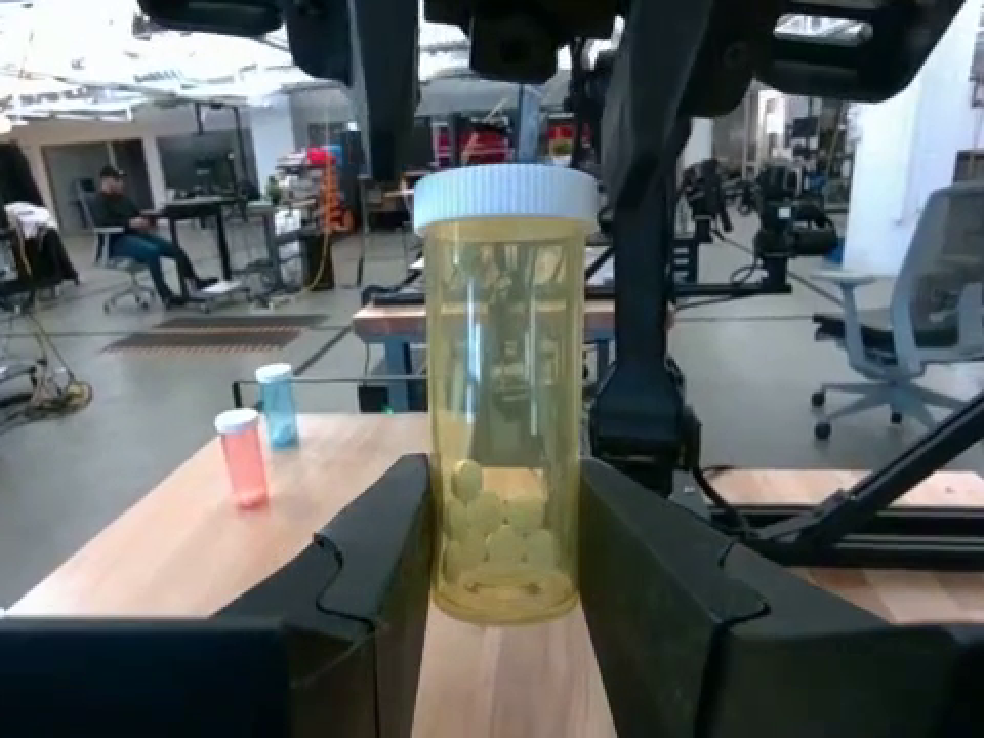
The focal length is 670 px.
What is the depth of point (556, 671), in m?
0.466
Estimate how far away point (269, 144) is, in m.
5.396
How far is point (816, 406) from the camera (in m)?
2.759
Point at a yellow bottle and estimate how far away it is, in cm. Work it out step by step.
Pixel: (503, 214)
Opposite edges: (505, 165), (505, 622)
Apparent span = 622 - 165 = 457 px
Actual span: about 6.3 cm
Distance from the camera = focal length * actual span / apparent span = 670 * 6.3 / 457 = 9.2 cm
